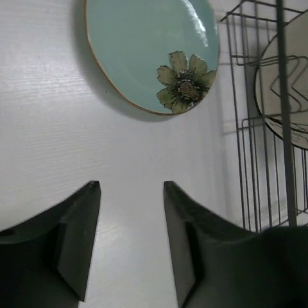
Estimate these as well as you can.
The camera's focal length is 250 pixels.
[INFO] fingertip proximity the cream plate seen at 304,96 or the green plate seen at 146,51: green plate
